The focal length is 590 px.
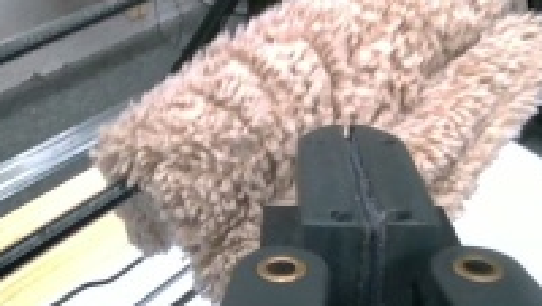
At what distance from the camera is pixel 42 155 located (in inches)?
51.34

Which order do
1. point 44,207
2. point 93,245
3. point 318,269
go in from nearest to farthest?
point 318,269 → point 93,245 → point 44,207

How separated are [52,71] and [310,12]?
148.0cm

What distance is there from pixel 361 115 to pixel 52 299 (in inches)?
12.63

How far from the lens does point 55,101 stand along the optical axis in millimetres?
1426

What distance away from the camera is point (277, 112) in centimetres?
12.7

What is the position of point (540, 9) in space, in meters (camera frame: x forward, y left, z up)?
(0.157, -0.073, 0.039)

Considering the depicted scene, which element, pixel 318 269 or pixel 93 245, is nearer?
pixel 318 269

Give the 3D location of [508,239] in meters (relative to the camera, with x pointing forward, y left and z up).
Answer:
(0.449, -0.183, -0.067)

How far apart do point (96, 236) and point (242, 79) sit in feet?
1.100

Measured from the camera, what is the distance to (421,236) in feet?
0.256

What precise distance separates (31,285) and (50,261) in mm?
22

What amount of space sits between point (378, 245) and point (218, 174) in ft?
0.164

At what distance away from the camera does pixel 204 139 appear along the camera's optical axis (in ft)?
0.396

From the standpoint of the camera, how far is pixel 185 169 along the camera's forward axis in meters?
0.120

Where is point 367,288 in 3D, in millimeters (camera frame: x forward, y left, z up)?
(82, -13, -19)

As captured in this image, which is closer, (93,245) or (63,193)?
(93,245)

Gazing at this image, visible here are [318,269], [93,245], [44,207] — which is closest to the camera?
[318,269]

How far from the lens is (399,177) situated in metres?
0.090

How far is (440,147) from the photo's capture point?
0.130 m

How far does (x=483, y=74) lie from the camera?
141 millimetres
